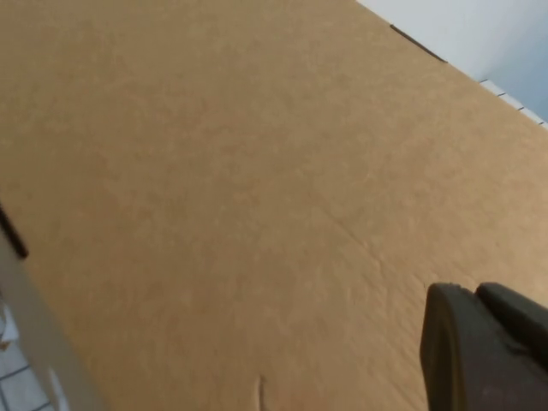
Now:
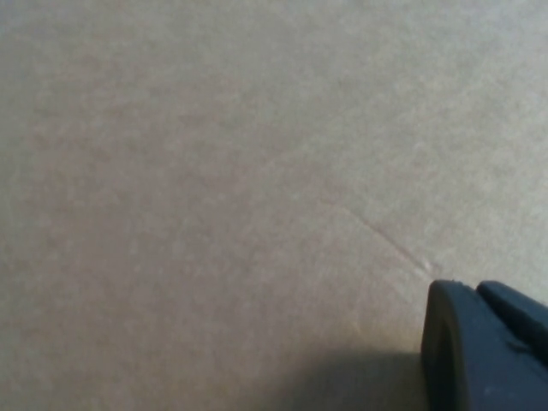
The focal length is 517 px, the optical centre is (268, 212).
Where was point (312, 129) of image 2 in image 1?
[302, 172]
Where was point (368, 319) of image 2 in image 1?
[328, 288]
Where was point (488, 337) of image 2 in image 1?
on the gripper
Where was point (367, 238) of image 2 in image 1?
[332, 241]
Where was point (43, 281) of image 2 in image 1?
[134, 251]
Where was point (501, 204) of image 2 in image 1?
[421, 227]
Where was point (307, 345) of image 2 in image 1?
[290, 298]
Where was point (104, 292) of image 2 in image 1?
[170, 260]
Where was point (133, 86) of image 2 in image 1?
[187, 137]
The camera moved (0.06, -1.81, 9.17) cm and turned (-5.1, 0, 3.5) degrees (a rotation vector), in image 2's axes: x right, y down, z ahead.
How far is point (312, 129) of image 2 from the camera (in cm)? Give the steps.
In image 1: (302, 172)
Lens distortion: small
Without the rotation = (302, 172) rotated by (5.1, 0, -3.5) degrees = (298, 123)
Shift in x = 298 - 312 = -14 px
Pixels from centre = 298 - 268 = 30 px
Depth = (focal length × move right - pixels from centre × move ahead) / shift = (517 × 0.06 - 30 × 9.17) / (-14) = (31.02 - 275.1) / (-14) = -244.08 / (-14) = 17.4 cm
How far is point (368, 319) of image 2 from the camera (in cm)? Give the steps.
In image 1: (328, 288)
Lens distortion: small
Without the rotation = (328, 288) rotated by (5.1, 0, -3.5) degrees = (331, 238)
Shift in y = 238 - 319 = -81 px
Pixels from centre = 238 - 212 = 26 px
Depth = (focal length × move down - pixels from centre × move ahead) / shift = (517 × (-1.81) - 26 × 9.17) / (-81) = (-935.77 - 238.42) / (-81) = -1174.19 / (-81) = 14.5 cm
